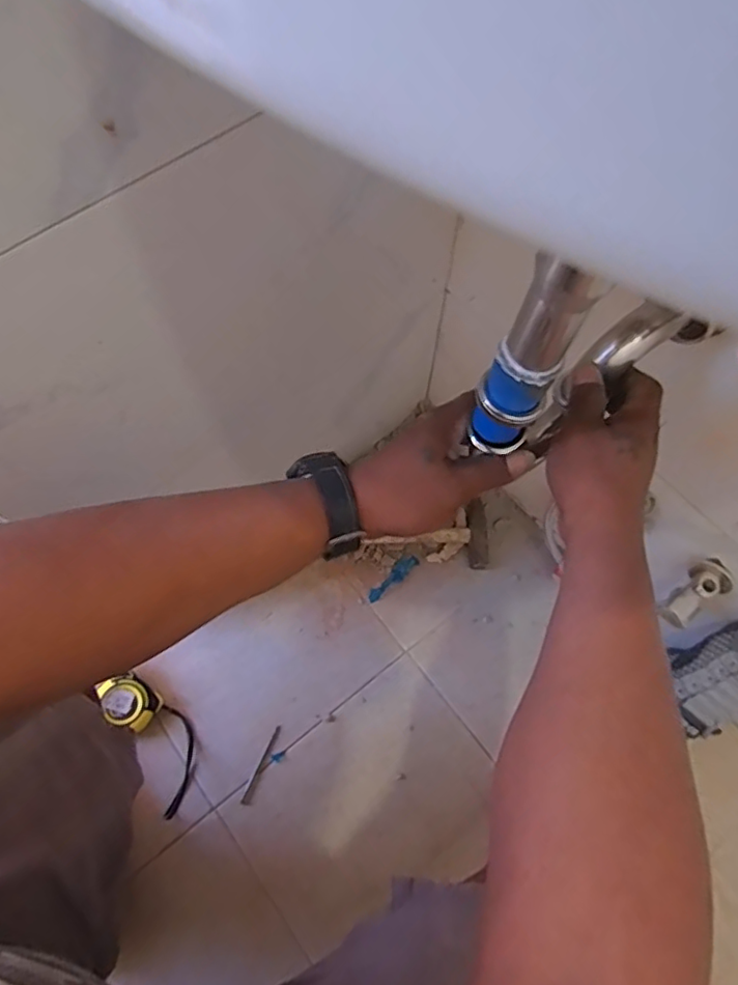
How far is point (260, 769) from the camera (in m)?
0.768
